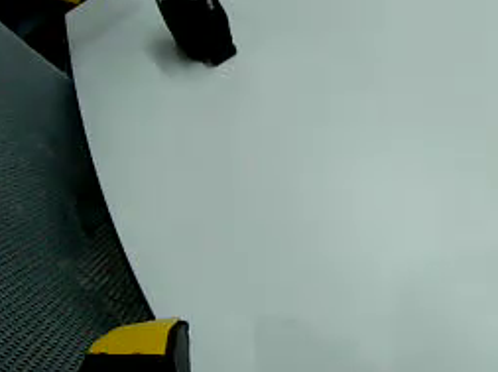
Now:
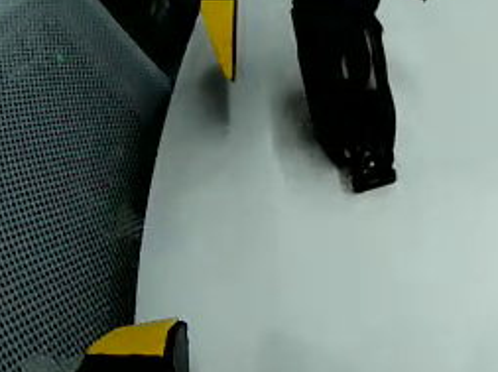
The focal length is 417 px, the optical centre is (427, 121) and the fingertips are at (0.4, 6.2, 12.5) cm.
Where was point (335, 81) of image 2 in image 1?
[188, 3]
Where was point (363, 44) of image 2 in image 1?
out of view
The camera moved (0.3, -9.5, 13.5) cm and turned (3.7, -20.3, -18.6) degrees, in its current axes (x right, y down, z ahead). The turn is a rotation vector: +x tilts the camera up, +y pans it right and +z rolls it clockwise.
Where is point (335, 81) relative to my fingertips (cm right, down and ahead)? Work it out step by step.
In image 1: (188, 3)
Lens distortion: too large to triangulate
Depth ≈ 20.9 cm
Right of the camera = (x − centre x) × depth / focal length = (335 − 427) × 20.9 / 417 = -4.6 cm
Down from the camera = (y − centre y) × depth / focal length = (81 − 121) × 20.9 / 417 = -2.0 cm
From the fingertips = (right, down, depth) − fingertips = (-4.6, -2.0, 20.9) − (0.4, 6.2, 12.5) = (-5.0, -8.2, 8.4) cm
Would the fingertips close on that exact spot? no
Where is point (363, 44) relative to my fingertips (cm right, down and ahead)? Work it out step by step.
In image 1: out of view, so can't triangulate
Depth ≈ 20.9 cm
Right of the camera ≈ -3.3 cm
Down from the camera ≈ -4.0 cm
From the fingertips = (right, down, depth) − fingertips = (-3.3, -4.0, 20.9) − (0.4, 6.2, 12.5) = (-3.7, -10.2, 8.4) cm
Would the fingertips close on that exact spot? no
